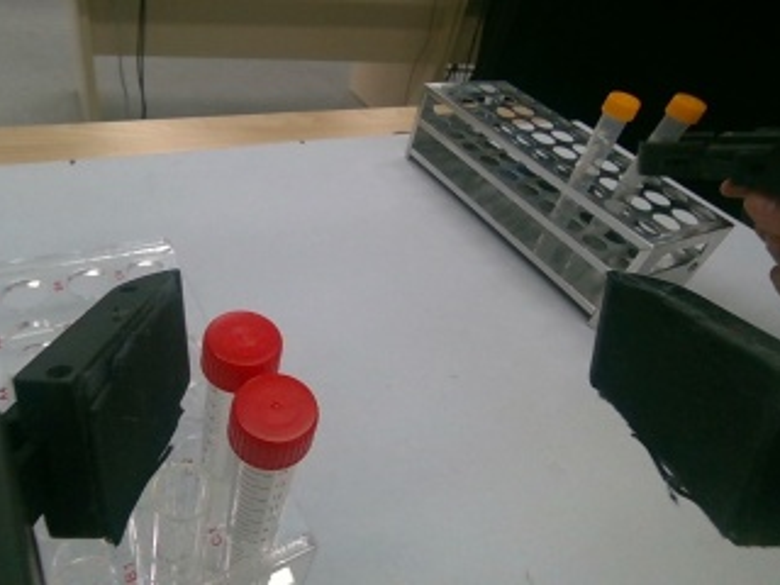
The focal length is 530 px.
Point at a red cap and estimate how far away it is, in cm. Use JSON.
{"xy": [274, 418], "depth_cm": 12.2}
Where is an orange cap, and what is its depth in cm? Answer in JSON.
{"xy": [686, 108], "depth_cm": 33.8}
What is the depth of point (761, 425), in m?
0.066
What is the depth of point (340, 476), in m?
0.253
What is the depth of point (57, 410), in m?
0.063
